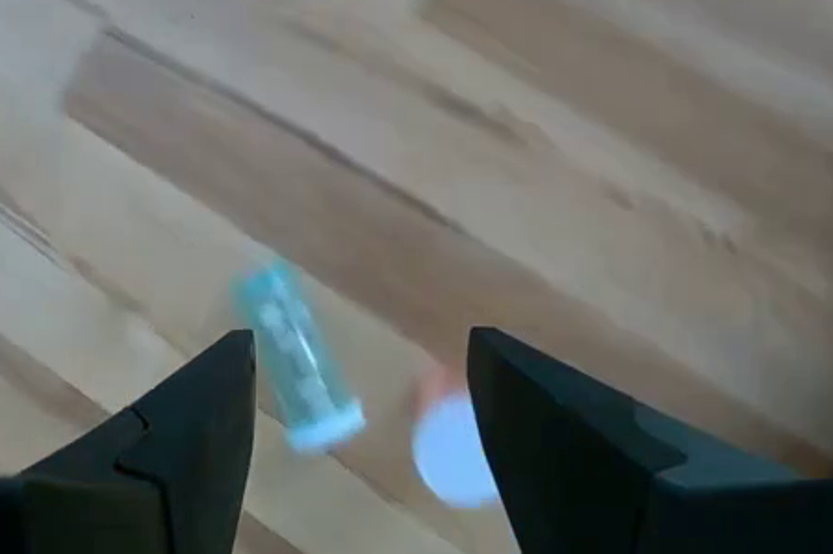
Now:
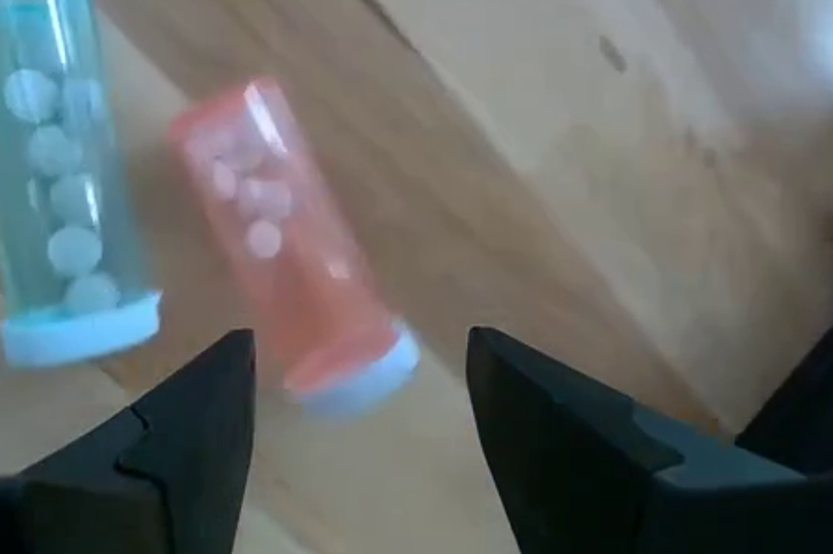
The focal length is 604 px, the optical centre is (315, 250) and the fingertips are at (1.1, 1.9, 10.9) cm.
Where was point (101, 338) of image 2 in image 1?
[329, 432]
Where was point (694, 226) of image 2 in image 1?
[735, 296]
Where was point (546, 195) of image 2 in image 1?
[592, 301]
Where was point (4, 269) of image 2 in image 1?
[284, 406]
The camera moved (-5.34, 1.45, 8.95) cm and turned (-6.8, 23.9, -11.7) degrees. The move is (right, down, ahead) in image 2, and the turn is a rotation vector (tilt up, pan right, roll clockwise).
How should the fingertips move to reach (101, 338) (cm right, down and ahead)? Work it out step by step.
Match in image 1: (329, 432)
Lens distortion: small
Without the rotation = (329, 432) rotated by (6.8, -23.9, 11.7) degrees = (35, 341)
Disparity in x = 35 - 101 = -66 px
Pixels from centre = 35 - 315 = -280 px
Depth = (focal length * move right - pixels from centre * move ahead) / disparity = (604 * (-5.34) - (-280) * 8.95) / (-66) = (-3225.36 - (-2506)) / (-66) = -719.36 / (-66) = 10.9 cm
Right of the camera = (x - centre x) * depth / focal length = (101 - 315) * 10.9 / 604 = -3.9 cm
Down from the camera = (y - centre y) * depth / focal length = (338 - 250) * 10.9 / 604 = 1.6 cm
Offset = (right, down, depth) - fingertips = (-3.9, 1.6, 10.9) - (1.1, 1.9, 10.9) = (-5.0, -0.3, 0.0) cm
Would closing now pinch that exact spot? maybe
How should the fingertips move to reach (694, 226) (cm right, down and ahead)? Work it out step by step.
Match in image 1: (735, 296)
Lens distortion: small
Without the rotation = (735, 296) rotated by (6.8, -23.9, 11.7) degrees = (423, 269)
Disparity in x = 423 - 694 = -271 px
Pixels from centre = 423 - 315 = 108 px
Depth = (focal length * move right - pixels from centre * move ahead) / disparity = (604 * (-5.34) - 108 * 8.95) / (-271) = (-3225.36 - 966.6) / (-271) = -4191.96 / (-271) = 15.5 cm
Right of the camera = (x - centre x) * depth / focal length = (694 - 315) * 15.5 / 604 = 9.7 cm
Down from the camera = (y - centre y) * depth / focal length = (226 - 250) * 15.5 / 604 = -0.6 cm
Offset = (right, down, depth) - fingertips = (9.7, -0.6, 15.5) - (1.1, 1.9, 10.9) = (8.6, -2.5, 4.6) cm
Would closing now pinch that exact spot? no
